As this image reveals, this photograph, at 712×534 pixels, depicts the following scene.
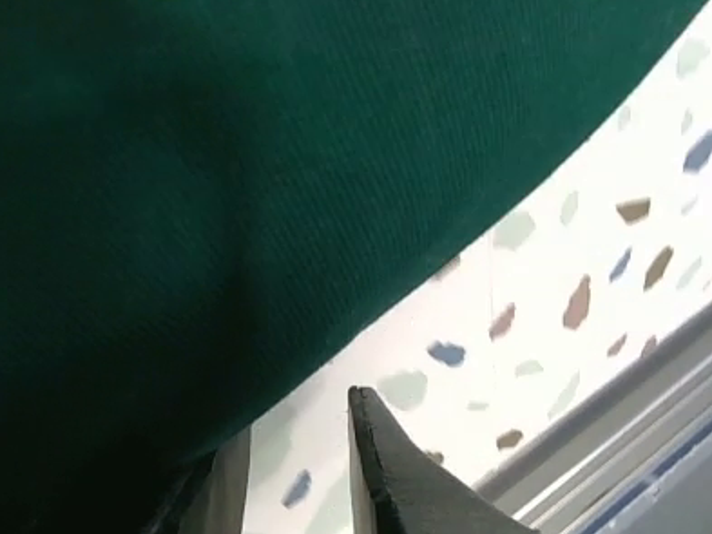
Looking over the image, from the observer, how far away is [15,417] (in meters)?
0.095

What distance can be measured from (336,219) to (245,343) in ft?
0.075

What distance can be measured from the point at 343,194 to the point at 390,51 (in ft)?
0.069

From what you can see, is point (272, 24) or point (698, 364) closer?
point (272, 24)

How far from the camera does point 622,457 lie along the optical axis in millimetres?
305

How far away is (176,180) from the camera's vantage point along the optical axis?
0.308 ft

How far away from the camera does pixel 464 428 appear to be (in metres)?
0.214

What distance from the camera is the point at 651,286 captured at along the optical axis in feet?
0.790

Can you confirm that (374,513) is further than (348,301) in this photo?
No

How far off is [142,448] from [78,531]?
0.030 meters

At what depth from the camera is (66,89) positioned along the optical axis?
0.087 m

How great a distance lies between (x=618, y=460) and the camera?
12.05 inches

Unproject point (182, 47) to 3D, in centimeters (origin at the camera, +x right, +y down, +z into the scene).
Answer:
(-2.2, -2.8, 9.0)

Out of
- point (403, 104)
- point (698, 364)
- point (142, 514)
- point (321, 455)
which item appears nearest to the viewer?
point (142, 514)

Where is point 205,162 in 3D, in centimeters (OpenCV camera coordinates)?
(-2.0, -1.4, 9.5)

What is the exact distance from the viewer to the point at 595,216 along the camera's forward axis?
0.197 meters

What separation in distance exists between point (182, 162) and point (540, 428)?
189mm

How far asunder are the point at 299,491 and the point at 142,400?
0.089 meters

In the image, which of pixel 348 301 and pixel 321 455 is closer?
pixel 348 301

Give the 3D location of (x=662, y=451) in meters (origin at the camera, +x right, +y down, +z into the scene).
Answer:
(0.144, 0.087, 0.334)

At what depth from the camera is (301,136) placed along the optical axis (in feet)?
0.322

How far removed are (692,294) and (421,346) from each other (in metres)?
0.140

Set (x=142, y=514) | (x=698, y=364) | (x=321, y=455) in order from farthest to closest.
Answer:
1. (x=698, y=364)
2. (x=321, y=455)
3. (x=142, y=514)
